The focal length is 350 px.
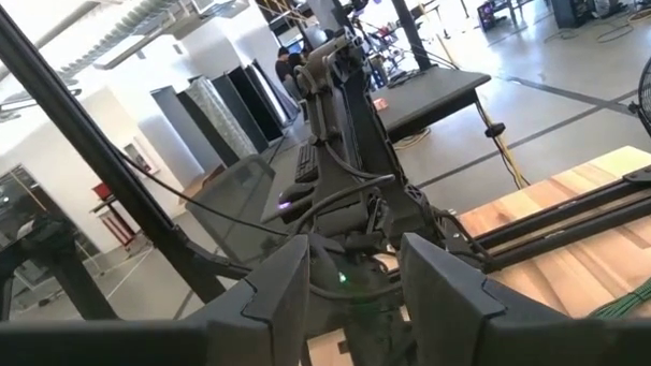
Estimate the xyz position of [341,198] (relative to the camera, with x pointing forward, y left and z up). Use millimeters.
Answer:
(348, -15, -15)

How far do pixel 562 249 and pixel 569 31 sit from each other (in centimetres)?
470.6

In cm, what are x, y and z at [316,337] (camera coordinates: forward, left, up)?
(60.8, 1.6, -27.3)

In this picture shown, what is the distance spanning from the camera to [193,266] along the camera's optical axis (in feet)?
1.84

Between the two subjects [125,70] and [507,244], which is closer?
[507,244]

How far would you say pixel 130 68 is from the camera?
15.655 ft

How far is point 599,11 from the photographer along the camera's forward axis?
3.82 meters

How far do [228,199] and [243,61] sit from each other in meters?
4.31

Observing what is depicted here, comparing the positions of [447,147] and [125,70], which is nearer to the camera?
[447,147]

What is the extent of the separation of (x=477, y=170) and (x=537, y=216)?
6.755ft

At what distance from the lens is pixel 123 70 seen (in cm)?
473.7

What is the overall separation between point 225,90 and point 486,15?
4030 millimetres

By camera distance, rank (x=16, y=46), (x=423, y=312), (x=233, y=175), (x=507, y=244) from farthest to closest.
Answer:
(x=233, y=175) → (x=507, y=244) → (x=16, y=46) → (x=423, y=312)

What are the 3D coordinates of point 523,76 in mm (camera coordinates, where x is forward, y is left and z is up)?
(3589, -2040, 1094)

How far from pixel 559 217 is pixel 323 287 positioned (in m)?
0.48

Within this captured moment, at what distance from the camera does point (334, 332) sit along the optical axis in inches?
23.63

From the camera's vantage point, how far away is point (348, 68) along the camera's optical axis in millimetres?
450

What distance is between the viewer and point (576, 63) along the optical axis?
321.5 centimetres

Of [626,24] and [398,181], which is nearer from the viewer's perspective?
[398,181]

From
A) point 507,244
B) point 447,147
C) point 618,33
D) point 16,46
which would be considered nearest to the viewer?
point 16,46

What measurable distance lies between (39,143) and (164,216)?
5403 mm

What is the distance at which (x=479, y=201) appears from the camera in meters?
2.16

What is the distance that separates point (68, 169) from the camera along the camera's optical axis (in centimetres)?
474.7
